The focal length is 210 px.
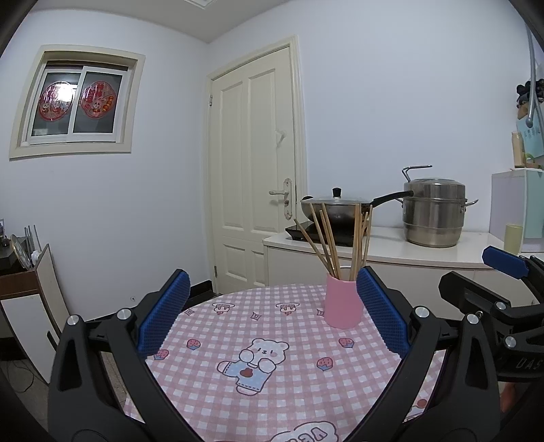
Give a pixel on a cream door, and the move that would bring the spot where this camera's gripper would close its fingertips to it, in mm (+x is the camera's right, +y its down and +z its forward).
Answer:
(255, 163), offset (-126, -352, 1292)

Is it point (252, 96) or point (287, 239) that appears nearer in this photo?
point (287, 239)

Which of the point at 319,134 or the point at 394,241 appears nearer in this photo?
the point at 394,241

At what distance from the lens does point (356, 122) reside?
3.304 ft

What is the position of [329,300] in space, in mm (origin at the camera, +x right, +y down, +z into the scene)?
(107, 172, 364)

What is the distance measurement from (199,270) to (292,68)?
178.5cm

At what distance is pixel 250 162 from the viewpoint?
1.45 meters

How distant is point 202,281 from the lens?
1786mm

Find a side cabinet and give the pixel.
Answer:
[24, 292]

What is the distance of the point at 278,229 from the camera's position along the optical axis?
4.499ft

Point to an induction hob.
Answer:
(297, 234)

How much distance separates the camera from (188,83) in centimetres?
153.2

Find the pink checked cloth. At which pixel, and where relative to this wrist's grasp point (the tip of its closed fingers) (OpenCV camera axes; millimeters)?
(272, 354), offset (-2, 205, 159)

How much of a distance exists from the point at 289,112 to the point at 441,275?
1.19m

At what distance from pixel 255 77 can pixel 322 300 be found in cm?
152.4

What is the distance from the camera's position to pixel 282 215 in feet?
4.40

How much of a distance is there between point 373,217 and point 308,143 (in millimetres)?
562

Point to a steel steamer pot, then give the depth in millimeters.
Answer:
(434,211), 558 millimeters

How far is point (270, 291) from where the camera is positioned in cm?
52.3

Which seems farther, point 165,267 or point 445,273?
point 165,267

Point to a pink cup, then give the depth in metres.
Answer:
(342, 304), 0.344 metres

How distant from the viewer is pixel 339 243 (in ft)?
2.33

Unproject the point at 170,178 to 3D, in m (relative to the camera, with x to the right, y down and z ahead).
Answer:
(-0.820, -0.247, 1.509)
